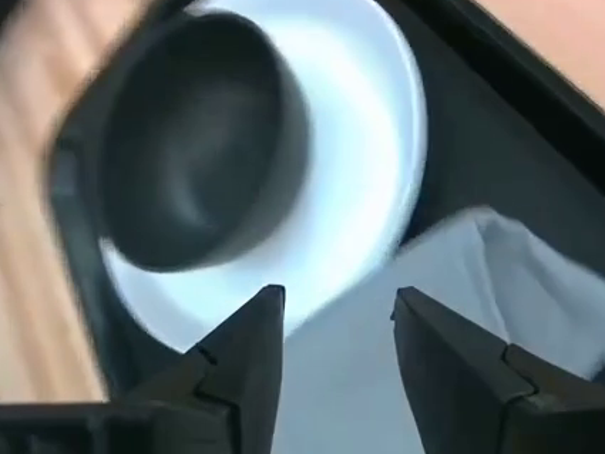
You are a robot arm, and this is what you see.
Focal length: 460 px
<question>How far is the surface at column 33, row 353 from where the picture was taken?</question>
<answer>The camera is 44.2 cm from the surface at column 33, row 353.</answer>
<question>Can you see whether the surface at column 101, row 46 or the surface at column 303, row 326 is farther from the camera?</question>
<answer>The surface at column 101, row 46 is deeper.</answer>
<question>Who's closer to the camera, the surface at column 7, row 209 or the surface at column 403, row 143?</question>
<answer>The surface at column 403, row 143 is nearer.</answer>
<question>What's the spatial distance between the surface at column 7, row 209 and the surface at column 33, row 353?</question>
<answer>They're about 17.2 cm apart.</answer>
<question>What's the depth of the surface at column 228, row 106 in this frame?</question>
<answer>The surface at column 228, row 106 sits about 32.0 cm away.</answer>
